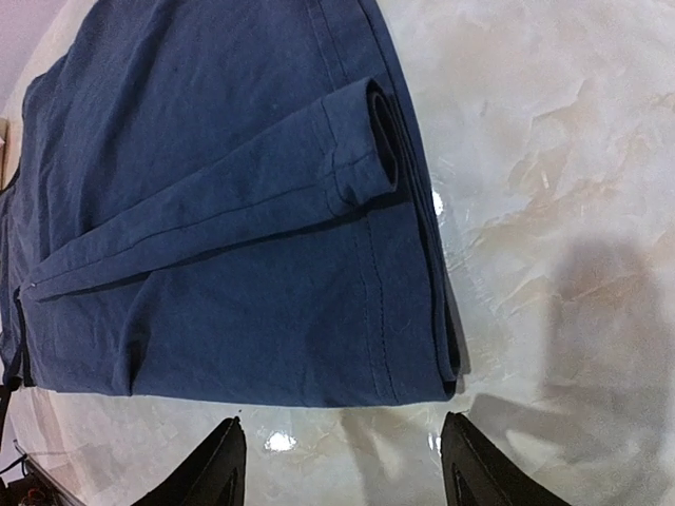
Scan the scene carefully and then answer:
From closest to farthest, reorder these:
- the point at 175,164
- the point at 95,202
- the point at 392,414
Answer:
the point at 392,414, the point at 175,164, the point at 95,202

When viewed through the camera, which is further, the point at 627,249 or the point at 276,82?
the point at 276,82

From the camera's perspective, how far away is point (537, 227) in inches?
4.11

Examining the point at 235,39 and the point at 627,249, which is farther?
the point at 235,39

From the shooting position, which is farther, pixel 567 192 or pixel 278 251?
pixel 278 251

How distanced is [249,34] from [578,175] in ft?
0.530

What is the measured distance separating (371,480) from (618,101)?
172 mm

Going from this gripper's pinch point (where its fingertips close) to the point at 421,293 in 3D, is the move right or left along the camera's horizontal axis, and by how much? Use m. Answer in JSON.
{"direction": "right", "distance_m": 0.026}

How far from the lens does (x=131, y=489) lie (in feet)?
0.718

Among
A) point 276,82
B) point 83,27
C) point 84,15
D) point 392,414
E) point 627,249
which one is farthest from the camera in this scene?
point 84,15

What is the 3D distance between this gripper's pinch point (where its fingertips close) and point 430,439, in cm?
4.5

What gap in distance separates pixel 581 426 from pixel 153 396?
0.225 m

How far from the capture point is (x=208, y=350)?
0.538 feet

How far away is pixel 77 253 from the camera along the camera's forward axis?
0.663 feet

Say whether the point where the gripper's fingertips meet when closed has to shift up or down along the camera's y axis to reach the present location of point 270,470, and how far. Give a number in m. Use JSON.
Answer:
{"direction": "down", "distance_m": 0.054}

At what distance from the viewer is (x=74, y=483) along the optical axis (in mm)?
291

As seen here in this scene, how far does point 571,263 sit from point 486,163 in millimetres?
43

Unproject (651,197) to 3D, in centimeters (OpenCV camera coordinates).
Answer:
(10.2, -1.8, 8.6)

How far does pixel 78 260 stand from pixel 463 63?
252mm

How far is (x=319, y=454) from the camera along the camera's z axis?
139mm

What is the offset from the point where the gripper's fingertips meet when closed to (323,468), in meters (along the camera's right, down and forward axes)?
(-0.008, 0.042, 0.045)

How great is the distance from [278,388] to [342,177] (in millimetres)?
91

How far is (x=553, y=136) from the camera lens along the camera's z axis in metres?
0.101

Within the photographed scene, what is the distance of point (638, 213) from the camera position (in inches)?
3.48

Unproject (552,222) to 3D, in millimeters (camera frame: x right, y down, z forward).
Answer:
(69, -9, 102)

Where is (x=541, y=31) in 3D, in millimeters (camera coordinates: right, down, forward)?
(74, -81, 100)

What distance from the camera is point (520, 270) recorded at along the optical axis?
107 mm
